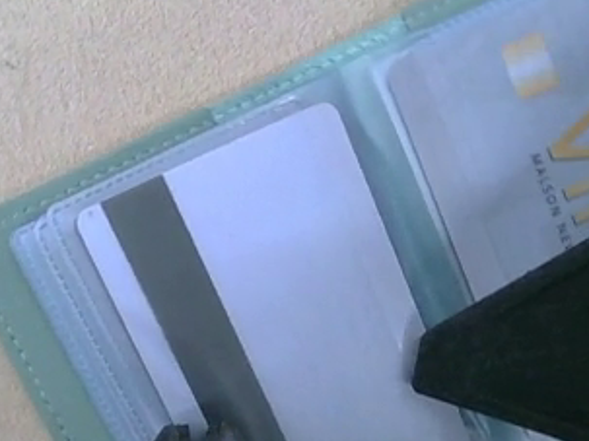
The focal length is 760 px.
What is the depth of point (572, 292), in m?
0.13
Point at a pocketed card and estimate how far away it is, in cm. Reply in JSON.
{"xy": [247, 269], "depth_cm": 16.0}
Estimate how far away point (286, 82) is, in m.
0.15
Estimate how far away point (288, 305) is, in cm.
16.1
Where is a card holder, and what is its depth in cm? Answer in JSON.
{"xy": [35, 280], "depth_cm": 15.8}
